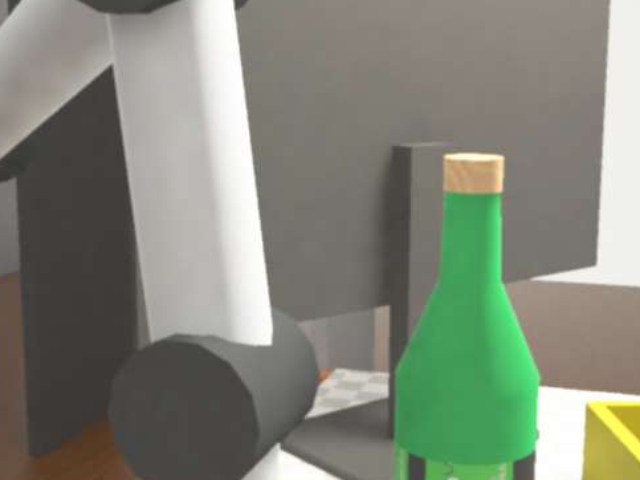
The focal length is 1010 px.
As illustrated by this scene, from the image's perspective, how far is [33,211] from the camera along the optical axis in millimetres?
2669

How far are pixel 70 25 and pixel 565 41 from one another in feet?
2.100

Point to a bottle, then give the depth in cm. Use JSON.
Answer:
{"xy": [467, 394], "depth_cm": 49.5}

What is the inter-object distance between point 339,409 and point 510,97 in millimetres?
359

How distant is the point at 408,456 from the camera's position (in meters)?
0.519

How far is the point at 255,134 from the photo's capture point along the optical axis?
2.604ft

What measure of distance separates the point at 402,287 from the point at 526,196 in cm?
19.6

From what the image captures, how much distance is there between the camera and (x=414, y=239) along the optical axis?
87.9 centimetres

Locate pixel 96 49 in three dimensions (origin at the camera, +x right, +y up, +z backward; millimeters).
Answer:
(-113, 96, -509)

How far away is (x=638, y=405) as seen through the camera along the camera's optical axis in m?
0.820

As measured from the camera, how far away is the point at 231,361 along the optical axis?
1.410 ft

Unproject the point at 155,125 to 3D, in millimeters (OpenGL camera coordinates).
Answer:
(-71, 49, -435)

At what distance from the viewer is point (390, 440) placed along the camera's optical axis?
920mm

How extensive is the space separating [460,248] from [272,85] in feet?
1.098

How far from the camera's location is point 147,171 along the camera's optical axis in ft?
1.446
